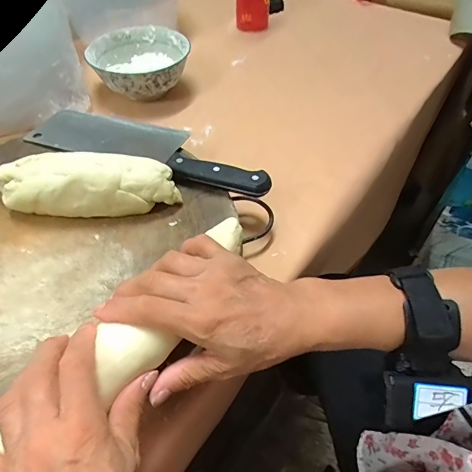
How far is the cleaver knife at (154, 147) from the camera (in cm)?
42.1
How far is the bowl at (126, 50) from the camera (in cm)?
56.9
